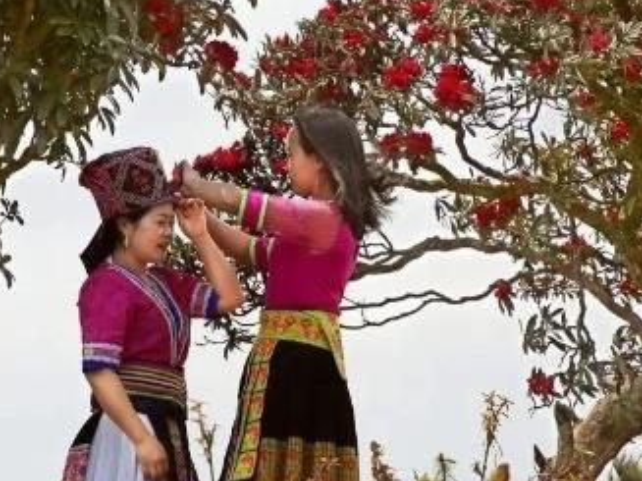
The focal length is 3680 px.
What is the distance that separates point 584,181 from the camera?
1117 inches

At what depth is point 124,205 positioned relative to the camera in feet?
46.6

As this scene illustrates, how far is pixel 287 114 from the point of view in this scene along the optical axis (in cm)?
2706

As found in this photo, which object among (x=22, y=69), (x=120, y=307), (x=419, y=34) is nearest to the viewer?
(x=120, y=307)

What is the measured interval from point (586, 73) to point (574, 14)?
727 mm

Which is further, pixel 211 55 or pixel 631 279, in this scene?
pixel 631 279

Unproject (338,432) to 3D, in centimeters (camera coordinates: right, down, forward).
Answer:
(7, 75, 1442)

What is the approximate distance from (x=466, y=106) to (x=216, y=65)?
18.1 ft

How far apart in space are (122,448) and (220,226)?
98cm

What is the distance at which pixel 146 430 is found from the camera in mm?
13684

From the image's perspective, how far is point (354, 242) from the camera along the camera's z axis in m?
14.7

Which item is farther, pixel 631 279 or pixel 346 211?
pixel 631 279

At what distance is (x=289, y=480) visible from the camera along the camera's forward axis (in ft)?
46.4

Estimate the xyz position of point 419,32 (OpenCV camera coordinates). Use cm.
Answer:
(69, -147, 2596)

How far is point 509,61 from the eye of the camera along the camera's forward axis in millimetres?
26072

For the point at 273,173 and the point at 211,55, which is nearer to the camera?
the point at 211,55

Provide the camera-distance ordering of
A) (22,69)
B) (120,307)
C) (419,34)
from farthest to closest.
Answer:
(419,34)
(22,69)
(120,307)

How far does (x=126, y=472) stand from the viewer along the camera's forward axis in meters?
13.9

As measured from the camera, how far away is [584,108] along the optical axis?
26.2 m

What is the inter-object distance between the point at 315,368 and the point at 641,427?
1377 centimetres

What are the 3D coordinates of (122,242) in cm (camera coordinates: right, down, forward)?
(-78, 1, 1438)

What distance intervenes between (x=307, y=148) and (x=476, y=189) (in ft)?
47.1

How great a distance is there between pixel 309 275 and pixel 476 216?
14.5m
